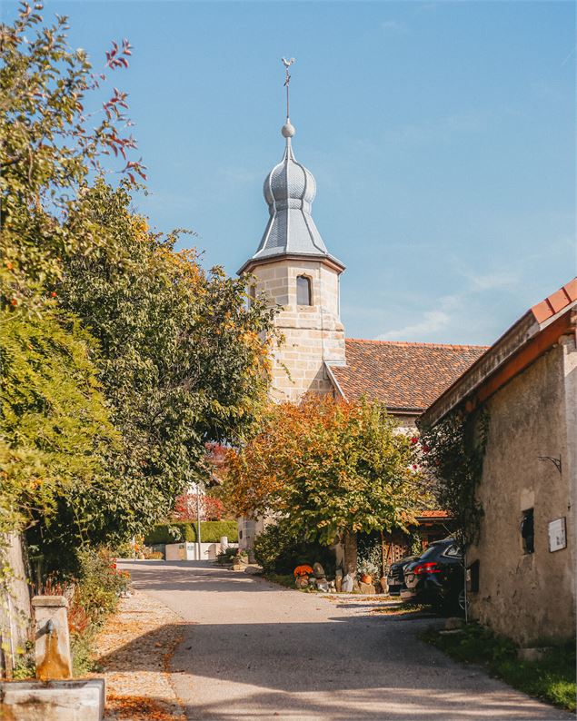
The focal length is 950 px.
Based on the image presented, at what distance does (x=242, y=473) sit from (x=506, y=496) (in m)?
18.2

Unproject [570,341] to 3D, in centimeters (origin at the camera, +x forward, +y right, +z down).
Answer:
(1104, 328, -22)

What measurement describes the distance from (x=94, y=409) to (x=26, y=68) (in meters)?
4.71

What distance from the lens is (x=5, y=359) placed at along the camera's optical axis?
10.6 meters

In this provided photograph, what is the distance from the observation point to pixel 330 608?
2181cm

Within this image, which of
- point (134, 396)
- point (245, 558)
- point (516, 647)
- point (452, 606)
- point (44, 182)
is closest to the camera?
point (44, 182)

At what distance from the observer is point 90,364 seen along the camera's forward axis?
43.3ft

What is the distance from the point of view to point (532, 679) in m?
10.6

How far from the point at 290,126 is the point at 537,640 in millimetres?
35103

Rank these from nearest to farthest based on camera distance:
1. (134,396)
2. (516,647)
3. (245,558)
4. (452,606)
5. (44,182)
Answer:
(44,182) → (516,647) → (134,396) → (452,606) → (245,558)

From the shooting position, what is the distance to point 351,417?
28.6m

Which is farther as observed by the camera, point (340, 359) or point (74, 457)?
point (340, 359)

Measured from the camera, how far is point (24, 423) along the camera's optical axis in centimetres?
1059

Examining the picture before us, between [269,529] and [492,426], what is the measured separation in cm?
2016

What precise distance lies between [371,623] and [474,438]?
5.14 m

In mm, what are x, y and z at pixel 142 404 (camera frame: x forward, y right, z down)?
(14703, -2267, 683)

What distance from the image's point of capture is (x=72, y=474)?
464 inches

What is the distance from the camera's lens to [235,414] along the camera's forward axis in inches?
629

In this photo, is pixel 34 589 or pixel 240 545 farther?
pixel 240 545

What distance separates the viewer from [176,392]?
15.0m

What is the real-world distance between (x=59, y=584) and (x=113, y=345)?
4.19 metres

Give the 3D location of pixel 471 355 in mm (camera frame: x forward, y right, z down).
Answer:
(41750, 8038, -220)

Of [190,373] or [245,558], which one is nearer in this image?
[190,373]
